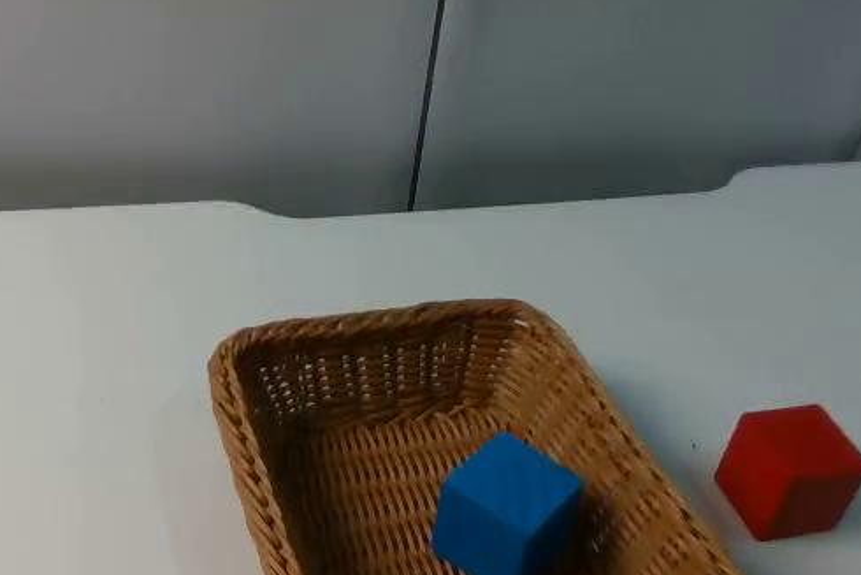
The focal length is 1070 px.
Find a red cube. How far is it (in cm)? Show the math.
Location: (789, 470)
Opposite edges: (742, 417), (833, 524)
Size in the image = sqrt((833 - 742)^2 + (524 - 417)^2) = 140 px
Real size ≈ 7.5 cm
Distance from the camera = focal length * real size / size in the image = 1070 * 7.5 / 140 = 57.3 cm
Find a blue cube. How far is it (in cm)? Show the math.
Location: (512, 500)
Opposite edges: (466, 574), (542, 456)
Size in the image = sqrt((542 - 466)^2 + (574 - 456)^2) = 140 px
Real size ≈ 6.8 cm
Distance from the camera = focal length * real size / size in the image = 1070 * 6.8 / 140 = 52.0 cm
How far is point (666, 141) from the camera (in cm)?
89.7
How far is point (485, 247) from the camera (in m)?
0.775
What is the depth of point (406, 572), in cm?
53.0
